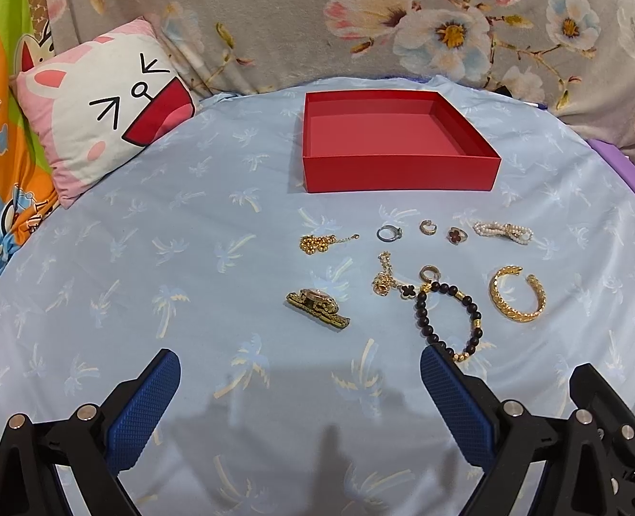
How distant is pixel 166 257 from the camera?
285 millimetres

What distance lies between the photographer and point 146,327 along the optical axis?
0.746 ft

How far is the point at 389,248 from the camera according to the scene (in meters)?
0.27

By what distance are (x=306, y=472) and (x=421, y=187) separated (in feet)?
1.02

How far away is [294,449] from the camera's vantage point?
6.37 inches

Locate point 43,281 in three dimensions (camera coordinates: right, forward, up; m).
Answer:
(-0.372, 0.272, -0.031)

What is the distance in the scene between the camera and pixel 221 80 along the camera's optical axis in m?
0.58

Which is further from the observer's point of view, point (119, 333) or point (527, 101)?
point (527, 101)

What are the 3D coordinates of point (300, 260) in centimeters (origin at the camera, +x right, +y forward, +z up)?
(-1.6, 27.1, -0.2)

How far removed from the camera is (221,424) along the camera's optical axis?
0.17m

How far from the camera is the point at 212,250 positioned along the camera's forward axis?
287 mm

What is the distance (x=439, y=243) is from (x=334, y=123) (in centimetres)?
29.8

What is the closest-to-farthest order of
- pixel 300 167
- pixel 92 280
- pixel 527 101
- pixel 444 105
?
pixel 92 280 → pixel 300 167 → pixel 444 105 → pixel 527 101

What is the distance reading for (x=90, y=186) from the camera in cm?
42.1

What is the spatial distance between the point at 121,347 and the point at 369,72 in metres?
0.67

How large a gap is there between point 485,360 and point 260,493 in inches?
7.30

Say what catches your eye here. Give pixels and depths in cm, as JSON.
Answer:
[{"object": "pale blue palm-print cloth", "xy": [106, 258], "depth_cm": 29.2}, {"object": "brown-and-gold clip", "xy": [318, 306], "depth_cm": 22.7}]

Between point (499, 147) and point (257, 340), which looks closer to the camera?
point (257, 340)
